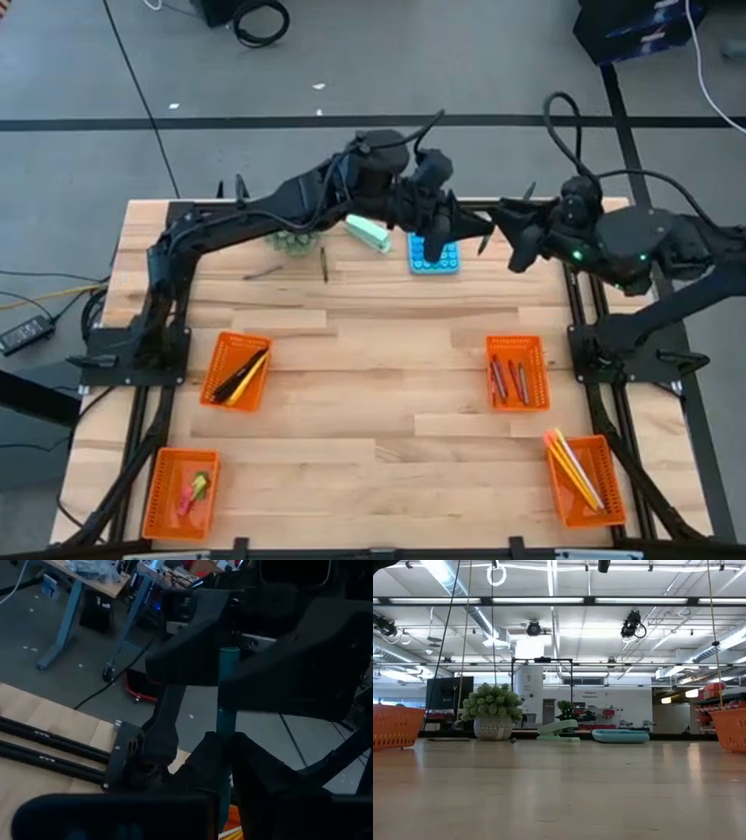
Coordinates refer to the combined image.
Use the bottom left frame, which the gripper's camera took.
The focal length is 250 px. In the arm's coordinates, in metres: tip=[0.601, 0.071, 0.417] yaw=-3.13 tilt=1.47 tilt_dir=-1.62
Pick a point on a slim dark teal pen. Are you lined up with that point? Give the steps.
Slim dark teal pen: at (225, 722)
Spot straight below the gripper: (228, 746)
Gap right in the image ≈ -0.009 m
Gap up in the image ≈ -0.004 m
Image right, in the arm's axes = (cos(yaw), sin(yaw)) = (cos(-3.13), sin(-3.13)) = (-1.000, -0.012)
Image up, in the arm's axes = (-sin(yaw), cos(yaw)) = (0.012, -1.000)
Move = gap right × image right + gap up × image up = -0.009 × (-1.000, -0.012) + (-0.004) × (0.012, -1.000) = (0.009, 0.004) m
Target = tip + move = (0.601, 0.071) + (0.009, 0.004) = (0.610, 0.075) m
Distance to move = √(0.009² + 0.004²) = 0.010 m
Lined up (within 0.02 m)? 0.010 < 0.02, so yes
